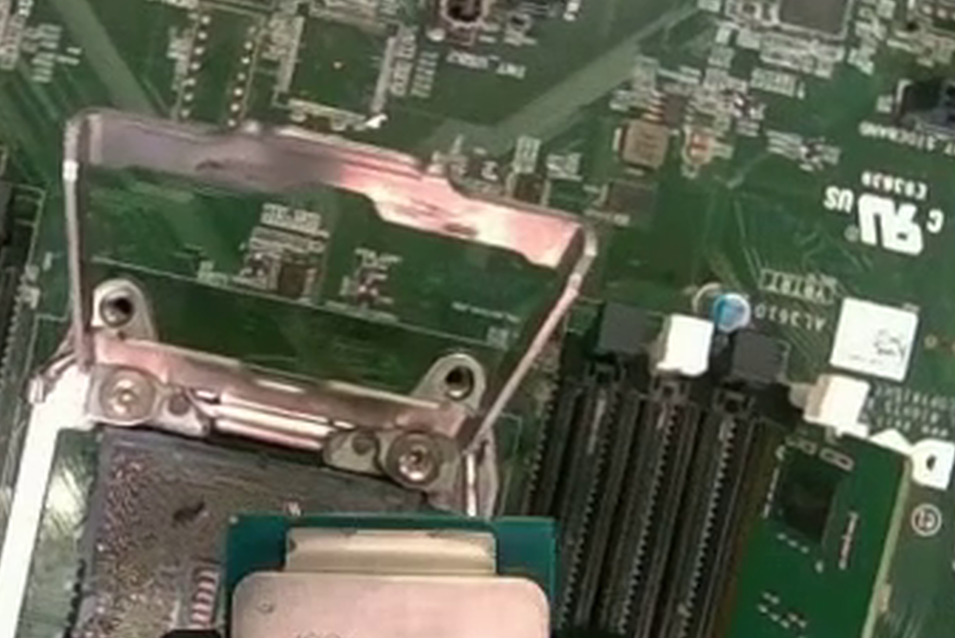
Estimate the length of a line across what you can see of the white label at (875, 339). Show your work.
Real span ≈ 1.3 cm
Opposite edges: (838, 332), (913, 347)
Span in pixels = √((913 - 838)² + (347 - 332)²) = 76 px
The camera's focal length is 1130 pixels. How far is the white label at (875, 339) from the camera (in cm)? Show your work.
Distance from the camera = focal length × real span / span in pixels = 1130 × 1.3 / 76 = 19.3 cm
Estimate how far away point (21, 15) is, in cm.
17.9
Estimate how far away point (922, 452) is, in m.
0.186
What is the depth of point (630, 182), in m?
0.183
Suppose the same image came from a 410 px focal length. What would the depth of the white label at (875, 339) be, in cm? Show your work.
Distance from the camera = focal length × real span / span in pixels = 410 × 1.3 / 76 = 7.0 cm
